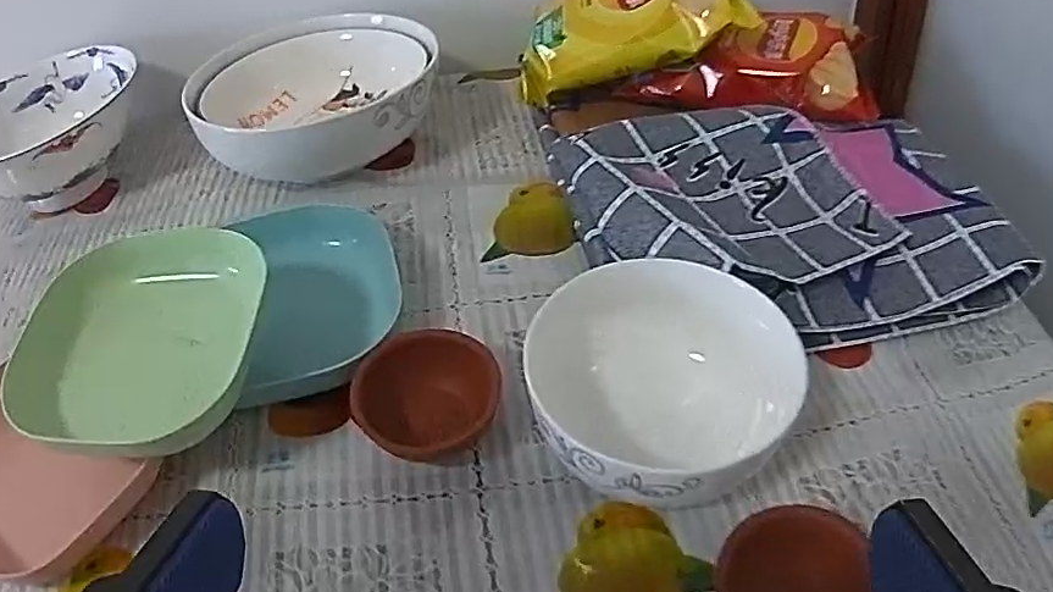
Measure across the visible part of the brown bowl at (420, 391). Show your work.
True size ≈ 7.1 cm
Edge pixels: (350, 394), (499, 394)
Apparent size = 499 - 350 = 149 px
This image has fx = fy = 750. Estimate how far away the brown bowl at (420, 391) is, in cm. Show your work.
Distance = focal length × true size / apparent size = 750 × 7.1 / 149 = 35.7 cm
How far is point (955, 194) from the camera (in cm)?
44.2
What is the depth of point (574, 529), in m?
0.33
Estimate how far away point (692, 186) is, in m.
0.45
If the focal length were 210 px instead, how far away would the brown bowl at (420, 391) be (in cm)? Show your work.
Distance = focal length × true size / apparent size = 210 × 7.1 / 149 = 10.0 cm
